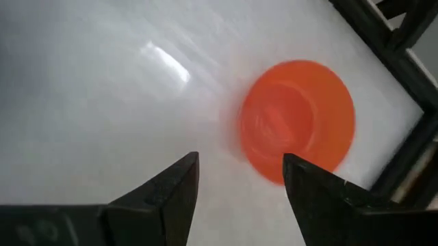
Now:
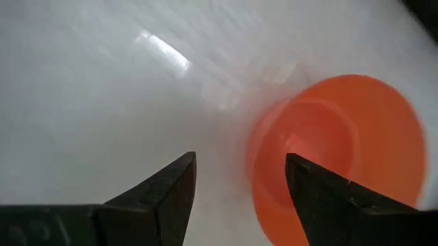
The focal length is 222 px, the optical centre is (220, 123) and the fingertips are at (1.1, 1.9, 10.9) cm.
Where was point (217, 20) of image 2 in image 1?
[210, 29]
